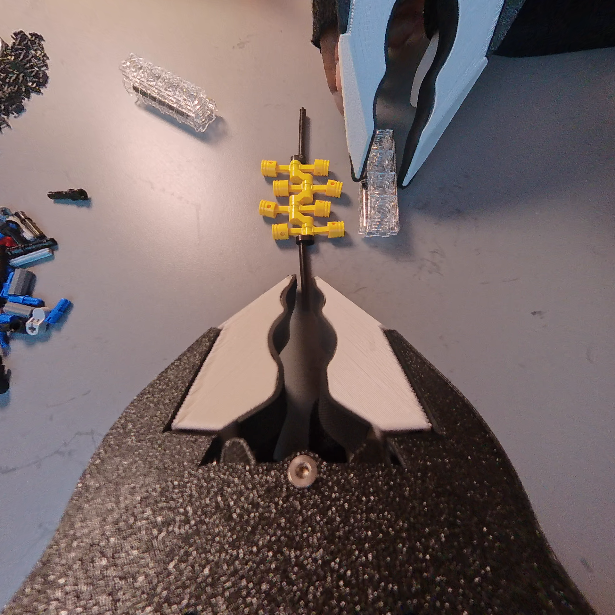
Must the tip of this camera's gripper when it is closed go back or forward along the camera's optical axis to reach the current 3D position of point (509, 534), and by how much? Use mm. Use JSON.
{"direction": "back", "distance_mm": 106}

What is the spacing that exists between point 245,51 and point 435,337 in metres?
0.262

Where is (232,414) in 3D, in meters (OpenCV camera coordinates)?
(-0.019, 0.028, 0.067)

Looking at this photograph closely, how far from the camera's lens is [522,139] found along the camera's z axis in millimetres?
183

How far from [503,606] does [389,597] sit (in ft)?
0.053

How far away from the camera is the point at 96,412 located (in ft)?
0.463

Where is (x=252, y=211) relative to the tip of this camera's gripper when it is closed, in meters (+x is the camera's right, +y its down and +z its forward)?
(-0.037, -0.049, 0.019)

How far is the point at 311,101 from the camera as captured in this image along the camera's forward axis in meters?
0.194

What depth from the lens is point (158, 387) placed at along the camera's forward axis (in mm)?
74

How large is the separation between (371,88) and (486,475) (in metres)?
0.167

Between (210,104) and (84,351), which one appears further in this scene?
(210,104)

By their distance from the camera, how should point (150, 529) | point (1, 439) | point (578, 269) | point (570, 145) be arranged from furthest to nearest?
point (570, 145), point (578, 269), point (1, 439), point (150, 529)

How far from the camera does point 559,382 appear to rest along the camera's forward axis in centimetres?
14.2

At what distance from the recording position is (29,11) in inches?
8.68

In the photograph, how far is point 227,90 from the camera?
0.649ft

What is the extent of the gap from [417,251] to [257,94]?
17.0 centimetres

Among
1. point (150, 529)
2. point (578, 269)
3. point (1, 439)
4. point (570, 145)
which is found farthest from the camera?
point (570, 145)

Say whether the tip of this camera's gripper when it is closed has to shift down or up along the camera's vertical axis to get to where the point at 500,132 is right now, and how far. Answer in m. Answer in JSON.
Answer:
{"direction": "up", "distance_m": 0.111}

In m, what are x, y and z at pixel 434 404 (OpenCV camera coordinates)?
(0.034, 0.026, 0.070)

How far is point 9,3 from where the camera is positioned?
0.732ft

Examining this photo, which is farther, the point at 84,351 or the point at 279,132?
the point at 279,132

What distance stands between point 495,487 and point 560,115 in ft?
0.872

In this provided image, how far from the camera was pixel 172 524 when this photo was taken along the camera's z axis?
4.5cm

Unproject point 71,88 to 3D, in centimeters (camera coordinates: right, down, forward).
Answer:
(-18.2, -16.9, 19.9)

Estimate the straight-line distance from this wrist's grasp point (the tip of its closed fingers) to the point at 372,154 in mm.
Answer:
89

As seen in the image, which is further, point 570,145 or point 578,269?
point 570,145

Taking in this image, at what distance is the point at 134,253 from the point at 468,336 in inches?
8.28
